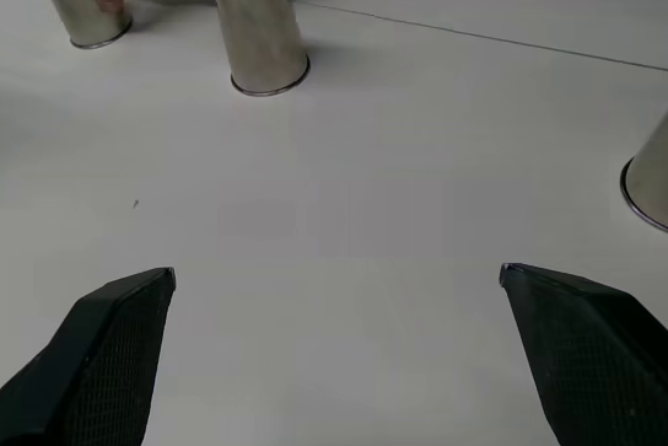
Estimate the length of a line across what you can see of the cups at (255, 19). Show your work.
Actual span ≈ 4.8 cm
Opposite edges: (221, 29), (292, 9)
Apparent span = √((292 - 221)² + (29 - 9)²) = 74 px
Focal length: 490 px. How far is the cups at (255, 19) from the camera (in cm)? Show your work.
Depth = focal length × actual span / apparent span = 490 × 4.8 / 74 = 31.8 cm
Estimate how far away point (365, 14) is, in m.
0.378
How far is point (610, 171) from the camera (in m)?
0.250
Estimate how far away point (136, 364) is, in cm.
7.9
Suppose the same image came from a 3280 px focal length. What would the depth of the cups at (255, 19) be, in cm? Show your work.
Depth = focal length × actual span / apparent span = 3280 × 4.8 / 74 = 212.8 cm
